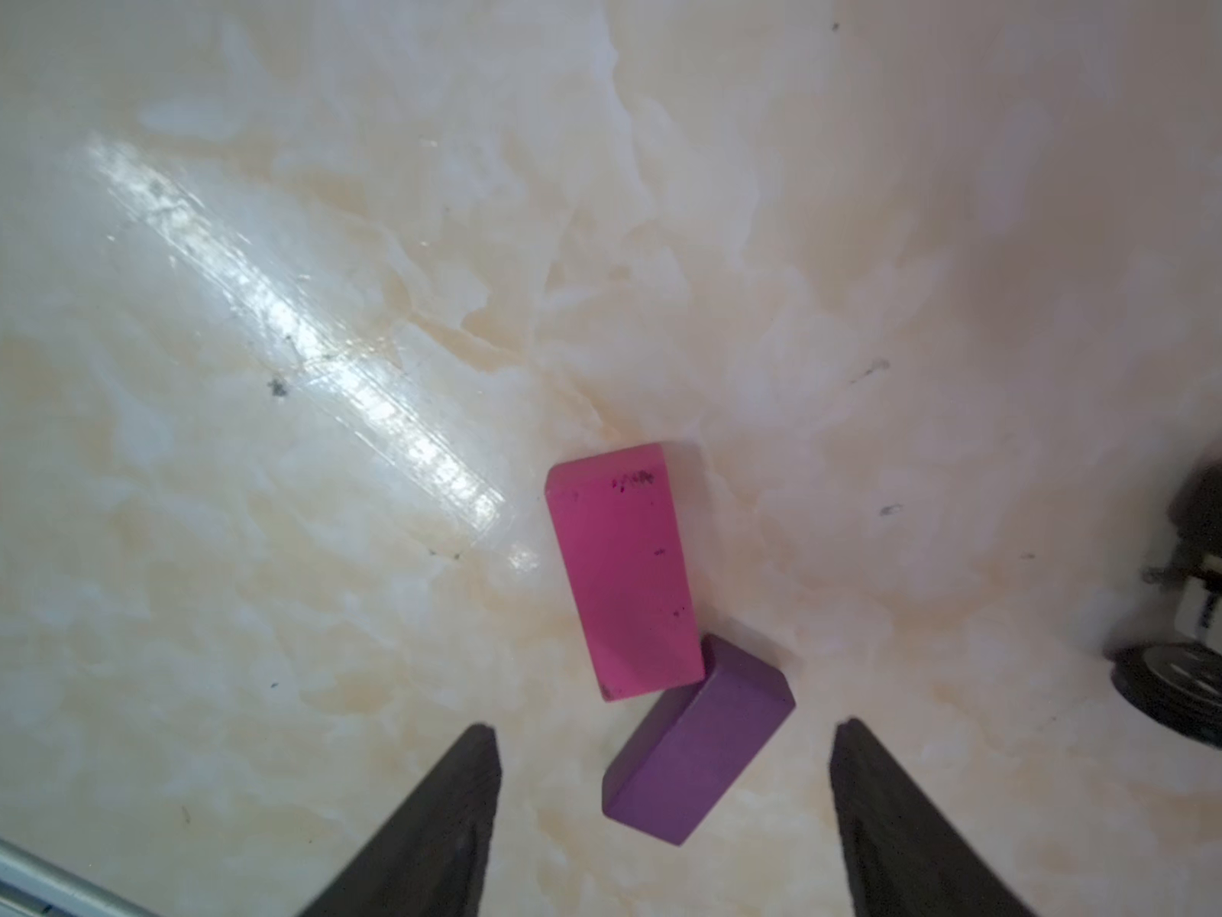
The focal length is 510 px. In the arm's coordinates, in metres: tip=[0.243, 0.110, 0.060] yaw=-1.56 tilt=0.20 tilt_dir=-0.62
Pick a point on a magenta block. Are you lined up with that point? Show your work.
Magenta block: at (627, 573)
Spot straight below the gripper: (642, 625)
Error right in the image ≈ -0.004 m
Error up in the image ≈ 0.015 m
Image right, in the arm's axes = (cos(yaw), sin(yaw)) = (cos(-1.56), sin(-1.56)) = (0.011, -1.000)
Image up, in the arm's axes = (-sin(yaw), cos(yaw)) = (1.000, 0.011)
Move = error right * image right + error up * image up = -0.004 * (0.011, -1.000) + 0.015 * (1.000, 0.011) = (0.015, 0.004) m
Target = tip + move = (0.243, 0.110) + (0.015, 0.004) = (0.258, 0.114) m
Length of the move = sqrt(0.015^2 + 0.004^2) = 0.016 m
Lined up (within 0.02 m)? 0.016 < 0.02, so yes
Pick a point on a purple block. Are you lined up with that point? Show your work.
Purple block: at (695, 742)
Spot straight below the gripper: (642, 625)
Error right in the image ≈ 0.016 m
Error up in the image ≈ -0.038 m
Image right, in the arm's axes = (cos(yaw), sin(yaw)) = (cos(-1.56), sin(-1.56)) = (0.011, -1.000)
Image up, in the arm's axes = (-sin(yaw), cos(yaw)) = (1.000, 0.011)
Move = error right * image right + error up * image up = 0.016 * (0.011, -1.000) + (-0.038) * (1.000, 0.011) = (-0.038, -0.016) m
Target = tip + move = (0.243, 0.110) + (-0.038, -0.016) = (0.205, 0.094) m
Length of the move = sqrt((-0.038)^2 + (-0.016)^2) = 0.041 m
Lined up (within 0.02 m)? 0.041 >= 0.02, so no
